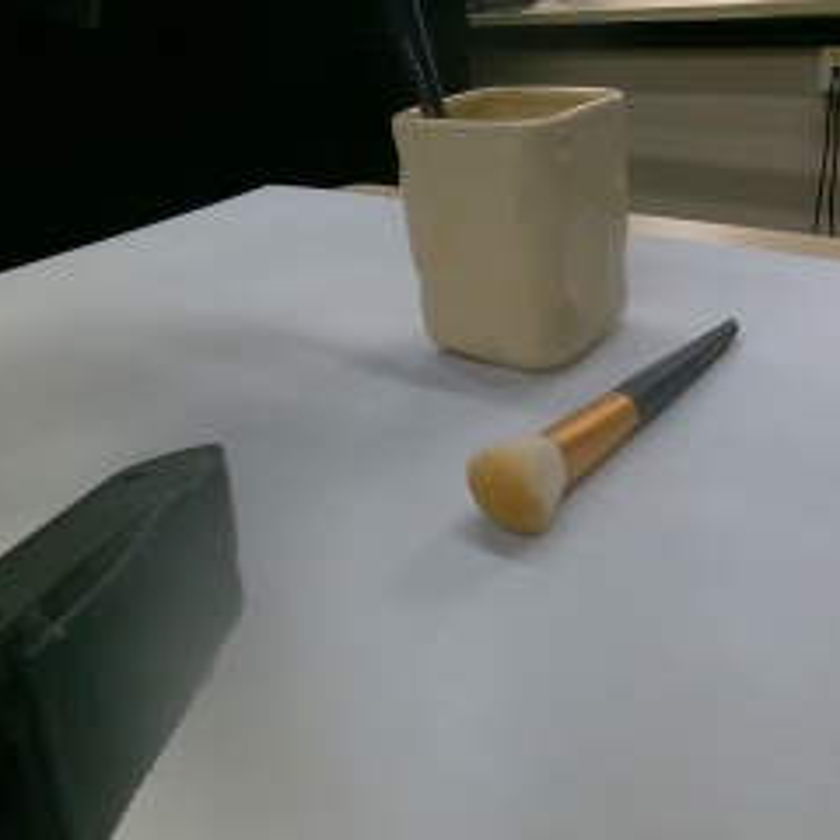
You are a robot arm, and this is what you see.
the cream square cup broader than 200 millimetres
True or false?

False.

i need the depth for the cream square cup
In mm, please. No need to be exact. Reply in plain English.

The cream square cup sits 288 millimetres from the camera.

